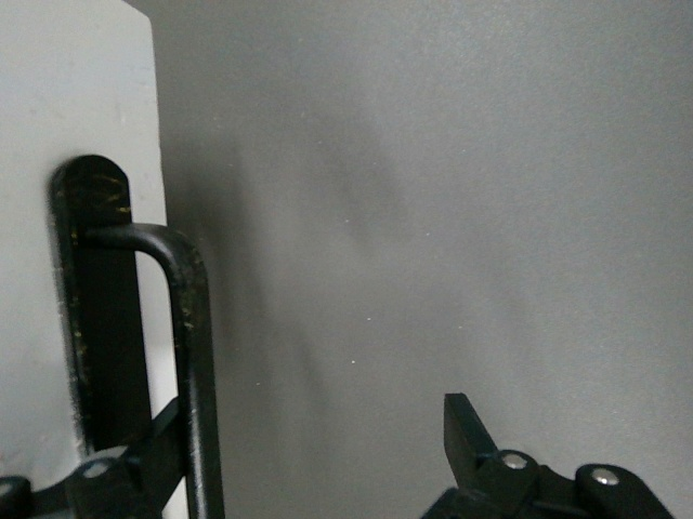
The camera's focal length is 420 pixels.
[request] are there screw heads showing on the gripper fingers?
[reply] Yes, there are.
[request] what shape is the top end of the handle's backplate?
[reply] Rounded
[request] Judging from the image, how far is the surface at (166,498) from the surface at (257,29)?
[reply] Looks like 10.1 inches.
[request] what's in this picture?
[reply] A black handle on a white panel, with two black gripper fingers at the bottom and a plain grey surface behind.
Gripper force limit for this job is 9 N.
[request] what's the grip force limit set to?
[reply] 9 N
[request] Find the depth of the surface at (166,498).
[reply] About 4.9 inches from the camera.
